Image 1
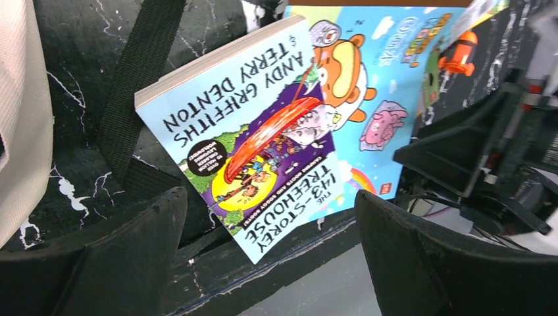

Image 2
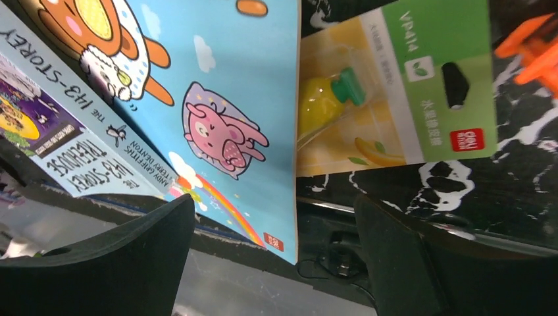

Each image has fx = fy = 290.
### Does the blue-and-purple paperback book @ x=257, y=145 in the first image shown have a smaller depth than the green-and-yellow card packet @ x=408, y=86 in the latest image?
no

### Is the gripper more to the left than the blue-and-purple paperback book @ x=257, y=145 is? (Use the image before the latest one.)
no

